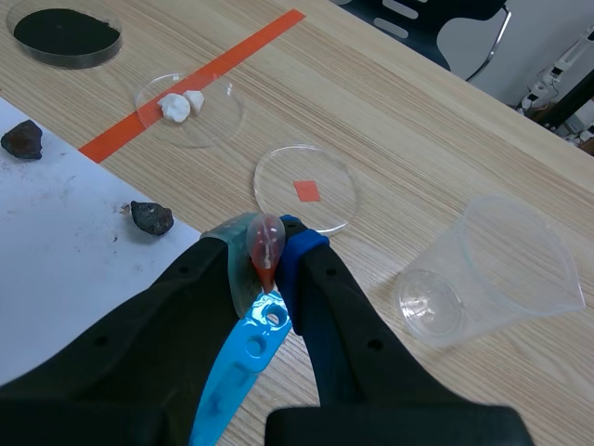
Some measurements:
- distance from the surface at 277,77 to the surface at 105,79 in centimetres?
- It's about 16.0 cm.
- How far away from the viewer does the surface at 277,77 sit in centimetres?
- About 37.5 cm.
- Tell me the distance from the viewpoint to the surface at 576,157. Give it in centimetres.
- Maybe 44.5 cm.
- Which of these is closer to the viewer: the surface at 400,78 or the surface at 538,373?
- The surface at 538,373, by the look of it.
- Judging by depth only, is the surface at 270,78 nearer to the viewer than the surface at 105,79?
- Nope.
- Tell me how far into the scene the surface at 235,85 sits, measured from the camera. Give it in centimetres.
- It's 35.3 cm away.
